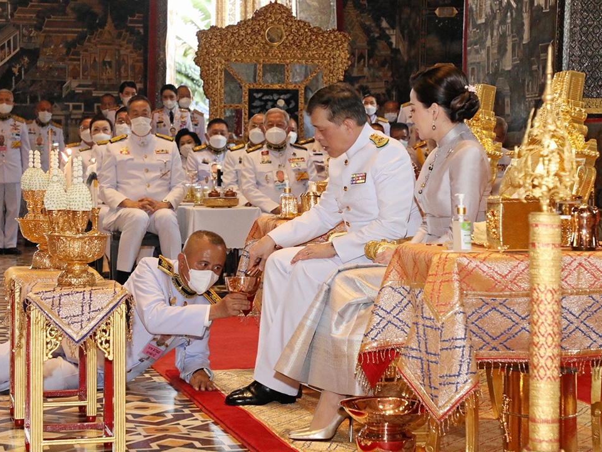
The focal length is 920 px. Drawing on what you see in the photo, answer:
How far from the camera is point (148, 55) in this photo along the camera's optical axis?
14.8 m

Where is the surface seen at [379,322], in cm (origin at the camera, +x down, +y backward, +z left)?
(32, -306, -26)

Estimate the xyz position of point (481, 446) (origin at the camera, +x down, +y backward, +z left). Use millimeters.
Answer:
(859, -3601, -704)

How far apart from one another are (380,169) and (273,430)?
1.26 metres

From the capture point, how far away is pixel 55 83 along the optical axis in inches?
567

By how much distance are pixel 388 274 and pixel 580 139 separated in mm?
1425

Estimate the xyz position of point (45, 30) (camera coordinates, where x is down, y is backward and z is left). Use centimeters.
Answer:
(-309, -1442, 405)

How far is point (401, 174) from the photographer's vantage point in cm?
417

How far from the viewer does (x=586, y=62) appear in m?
9.37

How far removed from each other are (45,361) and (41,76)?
10.8m

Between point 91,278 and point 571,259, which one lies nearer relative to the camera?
point 571,259

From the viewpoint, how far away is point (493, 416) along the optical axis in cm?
413

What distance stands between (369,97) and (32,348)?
33.2 feet

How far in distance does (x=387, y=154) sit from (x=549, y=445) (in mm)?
2214

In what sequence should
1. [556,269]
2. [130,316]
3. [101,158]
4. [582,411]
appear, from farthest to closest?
[101,158]
[582,411]
[130,316]
[556,269]

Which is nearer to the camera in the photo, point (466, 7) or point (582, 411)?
point (582, 411)

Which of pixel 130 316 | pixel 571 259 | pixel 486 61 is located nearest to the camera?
pixel 571 259

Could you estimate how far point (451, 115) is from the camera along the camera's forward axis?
3.68 meters

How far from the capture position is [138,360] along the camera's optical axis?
4438mm

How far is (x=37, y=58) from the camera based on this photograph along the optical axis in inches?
566

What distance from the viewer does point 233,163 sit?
9.70 metres

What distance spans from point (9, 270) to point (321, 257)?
1.41 meters

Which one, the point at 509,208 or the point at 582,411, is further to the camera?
the point at 582,411
